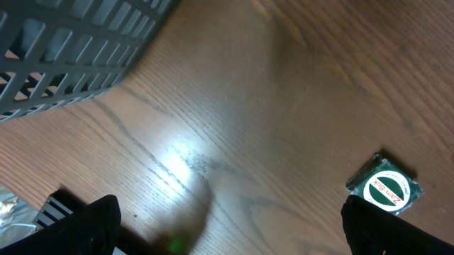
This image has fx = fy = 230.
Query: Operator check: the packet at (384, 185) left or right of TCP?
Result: right
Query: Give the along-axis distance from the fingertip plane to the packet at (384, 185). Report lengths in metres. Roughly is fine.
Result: 0.16 m
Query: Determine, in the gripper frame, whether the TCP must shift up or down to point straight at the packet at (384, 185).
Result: down
